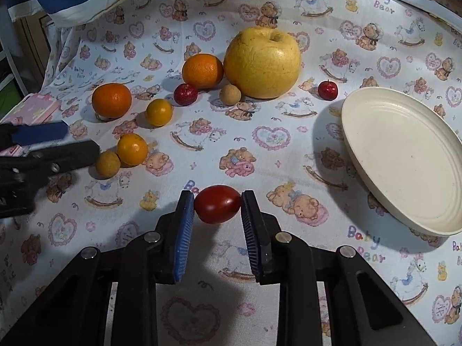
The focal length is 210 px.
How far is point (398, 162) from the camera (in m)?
0.153
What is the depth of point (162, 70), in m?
0.321
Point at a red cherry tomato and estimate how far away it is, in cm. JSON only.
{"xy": [217, 203], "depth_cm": 11.8}
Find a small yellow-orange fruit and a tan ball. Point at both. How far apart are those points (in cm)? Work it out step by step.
Small yellow-orange fruit: pixel (159, 112), depth ≈ 21.1 cm
Tan ball: pixel (230, 94), depth ≈ 22.6 cm
Gap across the image ≈ 7.6 cm
Depth gap = 22.6 - 21.1 = 1.5 cm
Distance = sqrt(gap across the image^2 + depth gap^2) = sqrt(7.6^2 + 1.5^2) = 7.7 cm
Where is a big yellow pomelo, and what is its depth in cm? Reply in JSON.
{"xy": [263, 67], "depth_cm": 20.1}
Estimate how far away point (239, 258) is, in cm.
12.4
